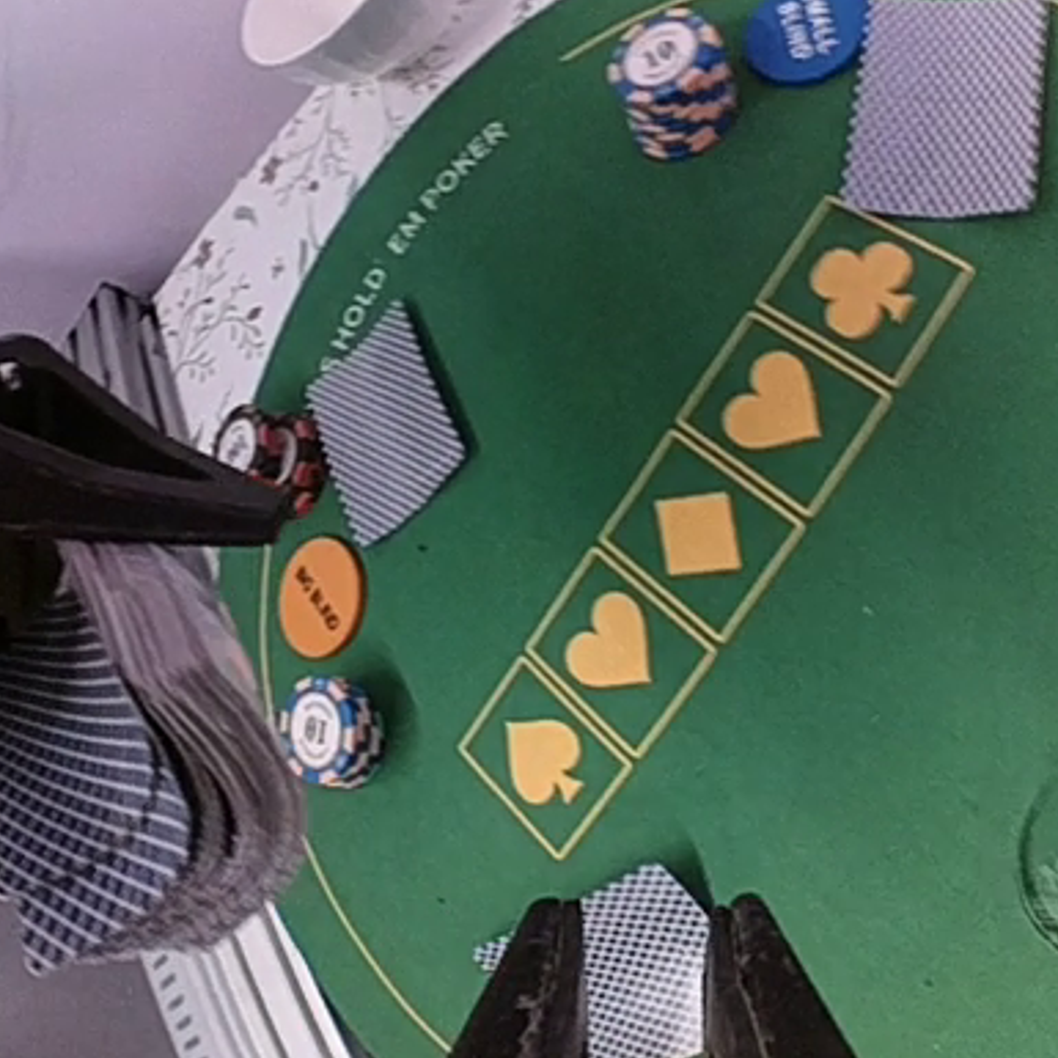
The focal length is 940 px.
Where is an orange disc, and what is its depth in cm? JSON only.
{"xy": [320, 597], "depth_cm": 35.9}
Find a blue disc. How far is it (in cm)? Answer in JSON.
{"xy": [806, 26], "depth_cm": 30.4}
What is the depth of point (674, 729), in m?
0.273
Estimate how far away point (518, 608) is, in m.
0.313
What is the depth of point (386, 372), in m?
0.366
